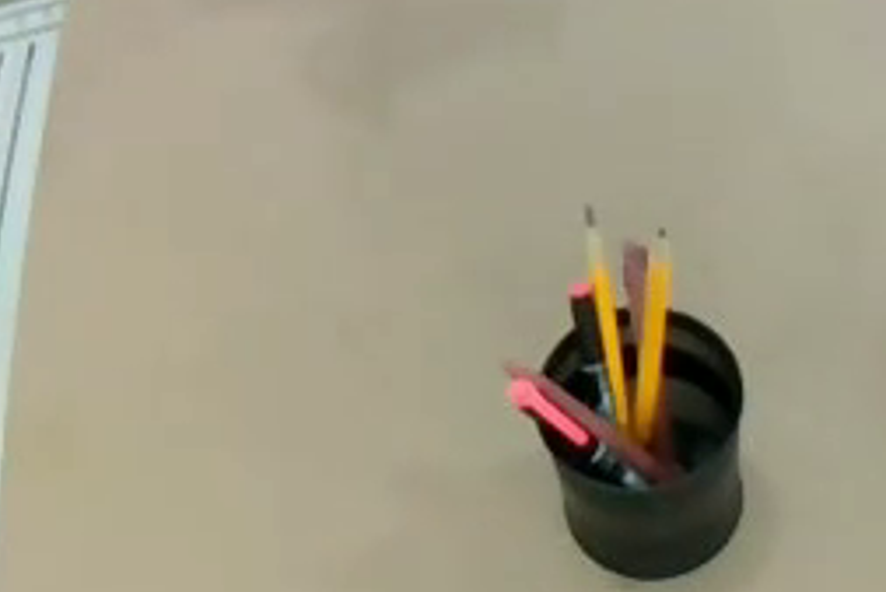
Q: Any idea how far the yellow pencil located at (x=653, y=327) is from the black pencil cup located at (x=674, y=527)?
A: Approx. 0.083 metres
